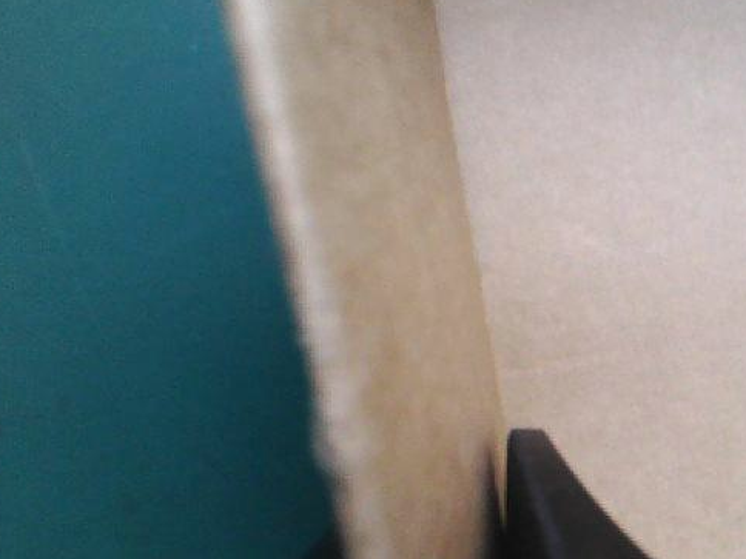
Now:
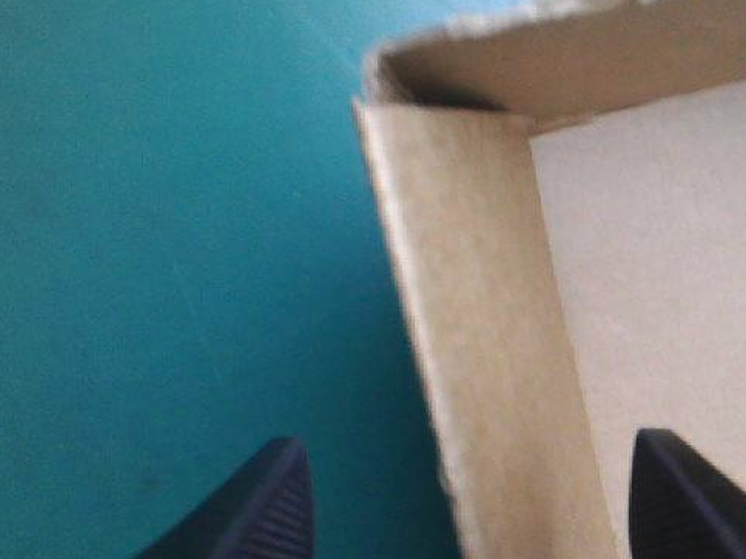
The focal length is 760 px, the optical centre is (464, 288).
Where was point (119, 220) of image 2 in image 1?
out of view
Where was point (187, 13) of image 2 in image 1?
out of view
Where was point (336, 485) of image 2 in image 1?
[224, 435]
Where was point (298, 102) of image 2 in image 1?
out of view
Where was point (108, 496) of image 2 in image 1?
out of view
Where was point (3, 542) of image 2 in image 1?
out of view
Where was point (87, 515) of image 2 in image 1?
out of view
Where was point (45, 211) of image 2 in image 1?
out of view
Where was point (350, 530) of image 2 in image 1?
[245, 492]
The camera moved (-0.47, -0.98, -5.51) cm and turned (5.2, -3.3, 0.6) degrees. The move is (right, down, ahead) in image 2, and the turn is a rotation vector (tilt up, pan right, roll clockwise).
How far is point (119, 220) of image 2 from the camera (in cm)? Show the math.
Match in image 1: out of view, so can't triangulate
Depth by eye ≈ 20.7 cm
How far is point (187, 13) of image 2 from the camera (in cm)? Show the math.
Match in image 1: out of view, so can't triangulate
Depth by eye ≈ 19.7 cm
